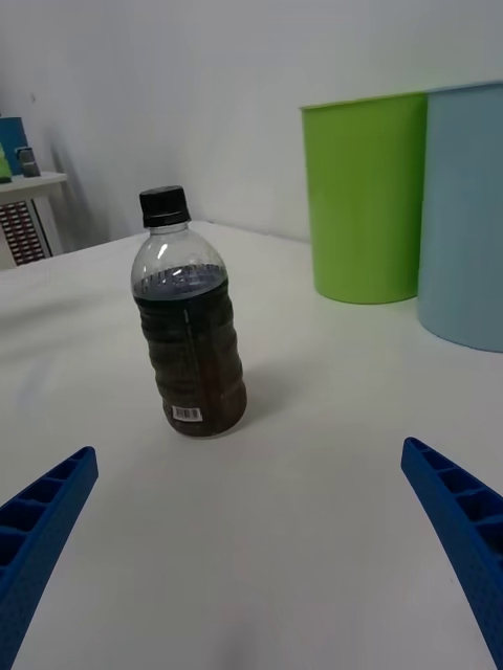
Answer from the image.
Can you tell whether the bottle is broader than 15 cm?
no
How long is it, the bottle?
approximately 18.3 cm
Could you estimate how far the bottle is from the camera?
approximately 27.7 cm
